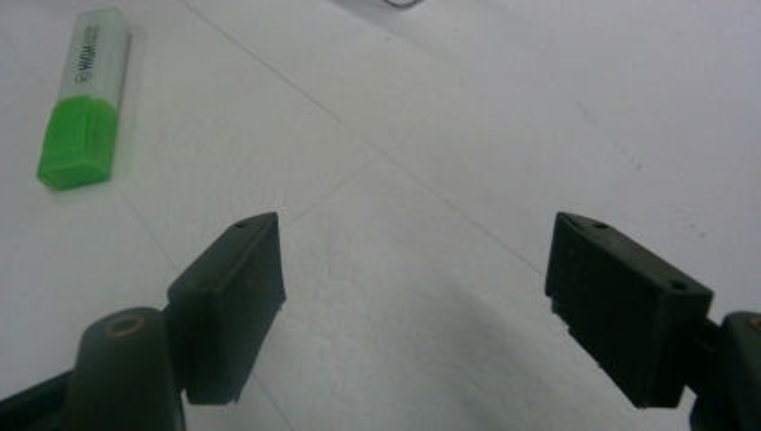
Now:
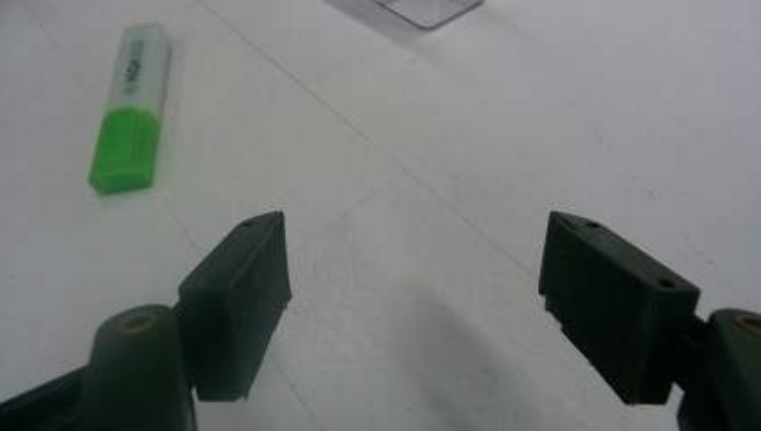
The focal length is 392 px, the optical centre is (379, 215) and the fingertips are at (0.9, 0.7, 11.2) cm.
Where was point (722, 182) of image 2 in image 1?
[713, 152]
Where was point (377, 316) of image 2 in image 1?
[354, 308]
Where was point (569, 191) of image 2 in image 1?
[555, 167]
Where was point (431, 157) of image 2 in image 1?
[409, 137]
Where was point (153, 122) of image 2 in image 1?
[109, 111]
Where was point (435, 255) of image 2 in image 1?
[415, 240]
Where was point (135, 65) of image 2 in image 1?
[89, 52]
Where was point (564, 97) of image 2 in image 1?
[546, 72]
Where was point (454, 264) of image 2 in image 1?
[436, 249]
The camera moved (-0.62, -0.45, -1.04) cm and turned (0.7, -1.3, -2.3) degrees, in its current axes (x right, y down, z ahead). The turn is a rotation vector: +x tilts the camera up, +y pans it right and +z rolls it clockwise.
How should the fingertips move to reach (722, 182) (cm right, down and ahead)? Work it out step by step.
Match in image 1: (713, 152)
Lens distortion: small
With the camera's turn undone = (713, 152) rotated by (-0.7, 1.3, 2.3) degrees = (730, 170)
Shift in y = 170 − 182 = -12 px
Pixels from centre = 170 − 215 = -45 px
Depth = (focal length × move down − pixels from centre × move ahead) ÷ shift = (392 × (-0.45) − (-45) × (-1.04)) ÷ (-12) = (-176.4 − 46.8) ÷ (-12) = -223.2 ÷ (-12) = 18.6 cm
Right of the camera ≈ 16.5 cm
Down from the camera ≈ -1.6 cm
Offset = (right, down, depth) − fingertips = (16.5, -1.6, 18.6) − (0.9, 0.7, 11.2) = (15.6, -2.3, 7.4) cm
Between the fingers? no
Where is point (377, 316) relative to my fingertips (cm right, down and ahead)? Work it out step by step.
Match in image 1: (354, 308)
Lens distortion: small
With the camera's turn undone = (354, 308) rotated by (-0.7, 1.3, 2.3) degrees = (359, 312)
Shift in x = 359 − 377 = -18 px
Pixels from centre = 359 − 379 = -20 px
Depth = (focal length × move right − pixels from centre × move ahead) ÷ shift = (392 × (-0.62) − (-20) × (-1.04)) ÷ (-18) = (-243.04 − 20.8) ÷ (-18) = -263.84 ÷ (-18) = 14.7 cm
Right of the camera = (x − centre x) × depth ÷ focal length = (377 − 379) × 14.7 ÷ 392 = -0.1 cm
Down from the camera = (y − centre y) × depth ÷ focal length = (316 − 215) × 14.7 ÷ 392 = 3.8 cm
Offset = (right, down, depth) − fingertips = (-0.1, 3.8, 14.7) − (0.9, 0.7, 11.2) = (-1.0, 3.1, 3.5) cm
Between the fingers? no
